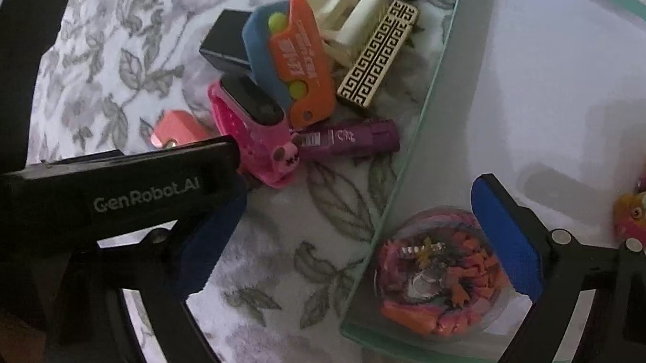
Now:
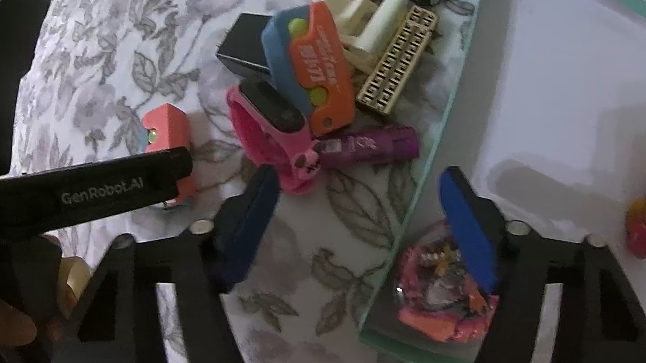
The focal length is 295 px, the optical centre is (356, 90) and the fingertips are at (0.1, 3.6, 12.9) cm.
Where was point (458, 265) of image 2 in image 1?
[439, 258]
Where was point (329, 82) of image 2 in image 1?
[308, 76]
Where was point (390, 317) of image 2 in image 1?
[372, 311]
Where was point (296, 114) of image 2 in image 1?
[275, 108]
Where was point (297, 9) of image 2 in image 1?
[277, 4]
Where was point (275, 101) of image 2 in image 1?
[255, 95]
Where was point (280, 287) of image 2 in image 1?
[262, 281]
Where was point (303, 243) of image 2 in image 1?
[285, 236]
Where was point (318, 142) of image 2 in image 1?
[297, 135]
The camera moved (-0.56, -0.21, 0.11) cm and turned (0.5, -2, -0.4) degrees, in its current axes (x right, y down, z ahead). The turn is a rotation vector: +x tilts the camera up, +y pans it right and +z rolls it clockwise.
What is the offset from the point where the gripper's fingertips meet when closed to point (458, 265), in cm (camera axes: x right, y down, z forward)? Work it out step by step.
Match in image 1: (439, 258)
Lens distortion: too large to triangulate
Depth ≈ 11.5 cm
Right of the camera ≈ 4.8 cm
Down from the camera ≈ 8.2 cm
Offset = (right, down, depth) - fingertips = (4.8, 8.2, 11.5) - (0.1, 3.6, 12.9) = (4.7, 4.6, -1.4) cm
Between the fingers? no
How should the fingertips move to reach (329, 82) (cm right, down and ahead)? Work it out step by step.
Match in image 1: (308, 76)
Lens distortion: small
Without the rotation = (308, 76) rotated by (-0.5, 2, 0.4) degrees = (319, 78)
Disparity in x = 319 - 329 = -10 px
Pixels from centre = 319 - 356 = -37 px
Depth = (focal length · move right - pixels from centre · move ahead) / disparity = (295 · (-0.56) - (-37) · 0.11) / (-10) = (-165.2 - (-4.07)) / (-10) = -161.13 / (-10) = 16.1 cm
Right of the camera = (x - centre x) · depth / focal length = (329 - 356) · 16.1 / 295 = -1.5 cm
Down from the camera = (y - centre y) · depth / focal length = (82 - 90) · 16.1 / 295 = -0.4 cm
Offset = (right, down, depth) - fingertips = (-1.5, -0.4, 16.1) - (0.1, 3.6, 12.9) = (-1.6, -4.0, 3.2) cm
Between the fingers? no
